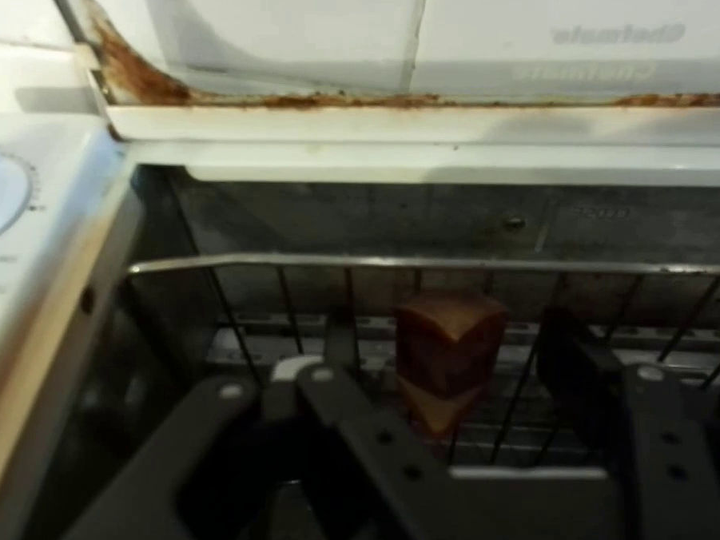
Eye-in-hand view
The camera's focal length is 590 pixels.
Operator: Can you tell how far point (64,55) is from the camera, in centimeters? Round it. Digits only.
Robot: 20
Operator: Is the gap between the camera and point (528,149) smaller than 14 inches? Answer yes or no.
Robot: Yes.
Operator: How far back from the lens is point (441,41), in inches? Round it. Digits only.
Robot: 7
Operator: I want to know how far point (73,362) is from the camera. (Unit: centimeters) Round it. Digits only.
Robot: 15
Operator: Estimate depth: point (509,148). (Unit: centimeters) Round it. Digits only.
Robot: 18
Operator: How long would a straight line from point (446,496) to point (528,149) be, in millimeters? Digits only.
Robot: 123
